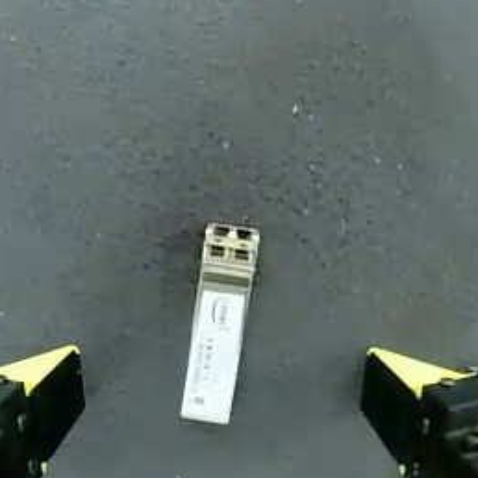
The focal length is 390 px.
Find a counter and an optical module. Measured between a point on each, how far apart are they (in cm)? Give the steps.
Counter: at (260, 37), depth ≈ 11.1 cm
Optical module: at (217, 349), depth ≈ 10.3 cm
Offset in the image plane ≈ 9.2 cm
Depth offset = 11.1 − 10.3 = 0.8 cm
Total distance = √(offset in the image plane² + depth offset²) = √(9.2² + 0.8²) = 9.2 cm
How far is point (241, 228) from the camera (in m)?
0.103
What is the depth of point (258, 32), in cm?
11.1
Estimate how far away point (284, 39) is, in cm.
11.0
